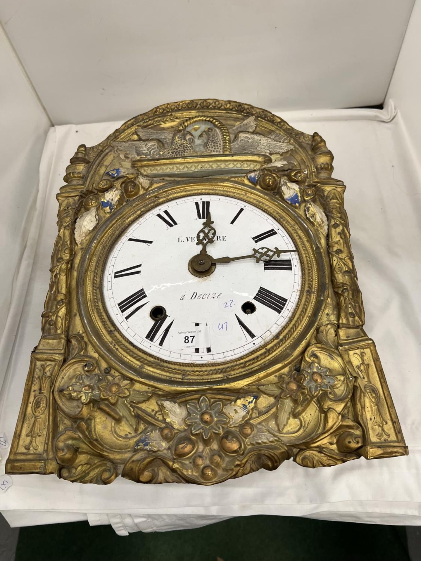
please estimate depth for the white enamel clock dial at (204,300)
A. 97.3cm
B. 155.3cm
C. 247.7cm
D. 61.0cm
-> D.
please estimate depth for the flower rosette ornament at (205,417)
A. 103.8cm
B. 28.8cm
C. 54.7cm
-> C.
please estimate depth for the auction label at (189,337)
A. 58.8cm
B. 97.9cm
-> A.
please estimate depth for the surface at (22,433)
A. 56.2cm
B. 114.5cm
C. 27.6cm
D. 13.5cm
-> A.
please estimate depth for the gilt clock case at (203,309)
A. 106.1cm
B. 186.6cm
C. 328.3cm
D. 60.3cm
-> D.
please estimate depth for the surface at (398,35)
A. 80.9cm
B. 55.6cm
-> A.
